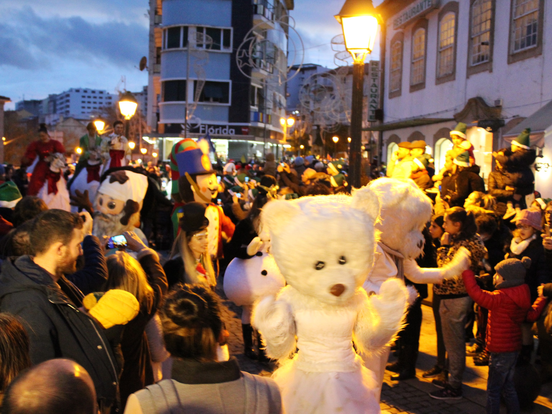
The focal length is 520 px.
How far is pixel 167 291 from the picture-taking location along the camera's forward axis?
375 cm

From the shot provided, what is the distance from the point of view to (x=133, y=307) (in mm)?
2568

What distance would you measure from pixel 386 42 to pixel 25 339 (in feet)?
74.4

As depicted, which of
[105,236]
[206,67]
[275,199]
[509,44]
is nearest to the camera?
[275,199]

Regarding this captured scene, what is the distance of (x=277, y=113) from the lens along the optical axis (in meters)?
49.5

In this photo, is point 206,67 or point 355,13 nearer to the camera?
point 355,13

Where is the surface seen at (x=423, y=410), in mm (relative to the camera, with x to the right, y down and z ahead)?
(1294, 1792, 4601)

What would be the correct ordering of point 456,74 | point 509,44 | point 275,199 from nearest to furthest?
point 275,199 < point 509,44 < point 456,74

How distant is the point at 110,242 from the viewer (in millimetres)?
4162

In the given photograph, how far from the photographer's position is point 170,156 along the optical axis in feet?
23.1

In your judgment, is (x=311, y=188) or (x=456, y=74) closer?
(x=311, y=188)

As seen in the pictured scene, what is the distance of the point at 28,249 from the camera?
10.3 ft

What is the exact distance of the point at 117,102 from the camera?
48224 millimetres

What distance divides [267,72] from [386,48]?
8.79 meters

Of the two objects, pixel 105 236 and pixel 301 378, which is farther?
pixel 105 236

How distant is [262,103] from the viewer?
4383 centimetres

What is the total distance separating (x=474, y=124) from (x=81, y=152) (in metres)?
10.9

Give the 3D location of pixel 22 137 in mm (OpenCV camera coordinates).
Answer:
(-28353, -7802, 57807)

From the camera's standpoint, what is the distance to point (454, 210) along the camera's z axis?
4.79m

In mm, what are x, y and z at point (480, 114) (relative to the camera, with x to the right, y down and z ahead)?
(5801, -2618, 14859)

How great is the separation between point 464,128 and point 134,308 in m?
6.96

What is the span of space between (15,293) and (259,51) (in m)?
15.6

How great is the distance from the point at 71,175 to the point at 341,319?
1345cm
